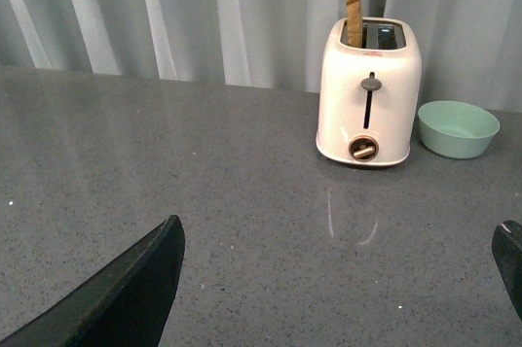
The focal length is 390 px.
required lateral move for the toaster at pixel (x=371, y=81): right
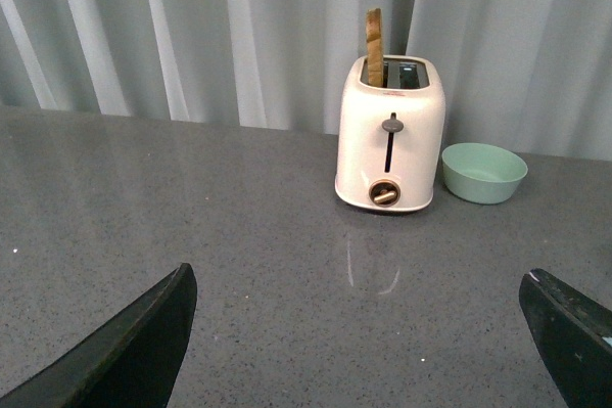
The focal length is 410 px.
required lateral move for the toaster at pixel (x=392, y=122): right
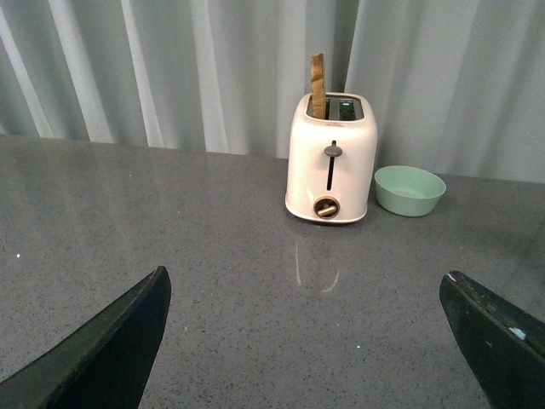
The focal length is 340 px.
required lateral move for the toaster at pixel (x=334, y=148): right
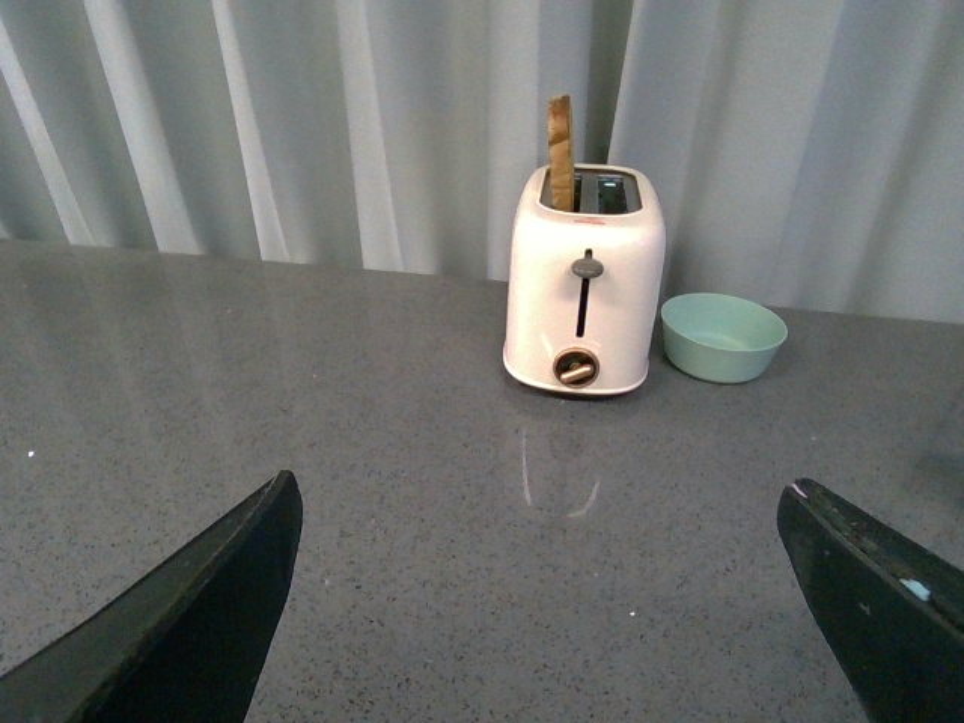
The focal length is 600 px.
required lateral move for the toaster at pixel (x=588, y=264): right
